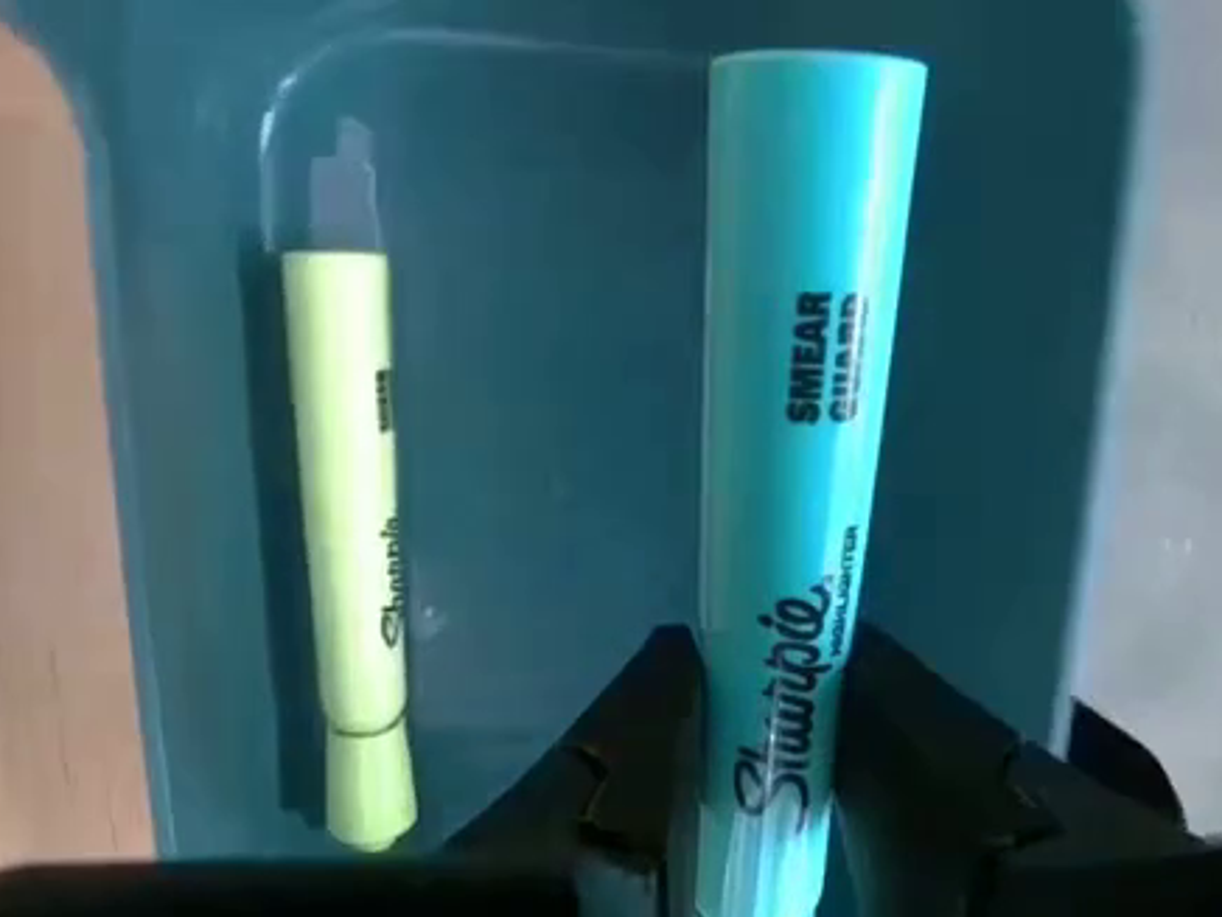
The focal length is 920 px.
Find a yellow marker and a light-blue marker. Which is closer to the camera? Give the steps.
Yellow marker: pixel (340, 332), depth ≈ 16.5 cm
Light-blue marker: pixel (814, 110), depth ≈ 7.3 cm
Compare the depths: 7.3 < 16.5
Closer to the camera: light-blue marker
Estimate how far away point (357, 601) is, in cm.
17.7
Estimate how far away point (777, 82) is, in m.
0.073
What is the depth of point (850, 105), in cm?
7.3
